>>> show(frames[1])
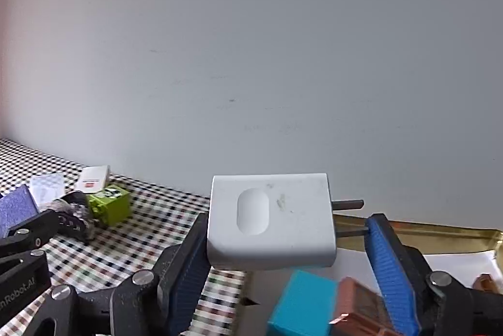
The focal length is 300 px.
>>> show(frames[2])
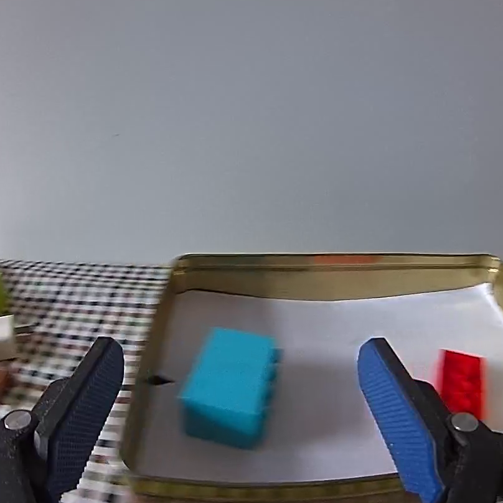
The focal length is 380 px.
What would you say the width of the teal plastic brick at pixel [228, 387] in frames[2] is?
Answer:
A grasp on the teal plastic brick at pixel [228, 387] in frames[2] requires a jaw opening of about 4.4 centimetres.
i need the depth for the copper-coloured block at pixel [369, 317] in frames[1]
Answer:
Looking through the camera, the copper-coloured block at pixel [369, 317] in frames[1] is about 17.2 centimetres away.
